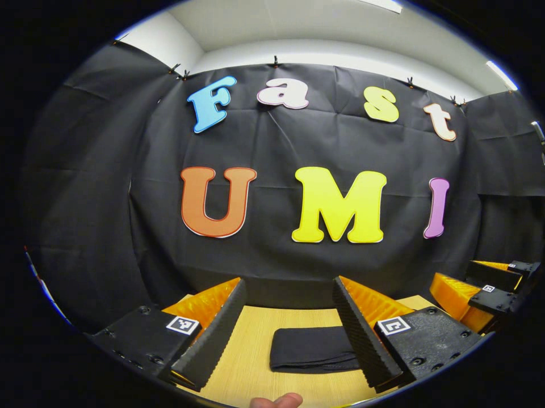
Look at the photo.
the surface at (364,136) compared to the surface at (163,157), nearer: surface at (364,136)
distance the surface at (352,160) to the surface at (350,198) (mm): 148
depth to the surface at (376,216) (mm): 521
the surface at (352,160) z distance from camera (mm): 544
the surface at (350,198) distance to camera (mm): 533
the surface at (163,157) to the surface at (246,103) dist (mm): 418
the surface at (180,144) z-depth (mm): 655
